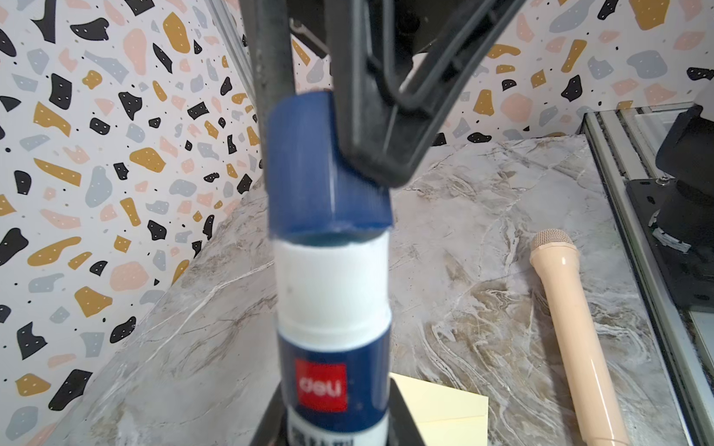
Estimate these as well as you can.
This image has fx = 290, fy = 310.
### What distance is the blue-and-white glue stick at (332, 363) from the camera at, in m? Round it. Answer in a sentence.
From where the picture was taken, the blue-and-white glue stick at (332, 363) is about 0.05 meters away.

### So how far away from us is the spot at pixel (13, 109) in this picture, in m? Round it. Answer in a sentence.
The spot at pixel (13, 109) appears at a camera distance of 0.37 meters.

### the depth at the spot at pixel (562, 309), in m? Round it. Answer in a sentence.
Along the camera's viewing axis, the spot at pixel (562, 309) is 0.31 meters out.

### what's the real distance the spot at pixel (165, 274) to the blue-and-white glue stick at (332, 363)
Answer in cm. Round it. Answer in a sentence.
In the real scene, the spot at pixel (165, 274) and the blue-and-white glue stick at (332, 363) are separated by 64 centimeters, point to point.

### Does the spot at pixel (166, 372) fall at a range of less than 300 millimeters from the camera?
No

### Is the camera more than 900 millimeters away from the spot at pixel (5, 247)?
No

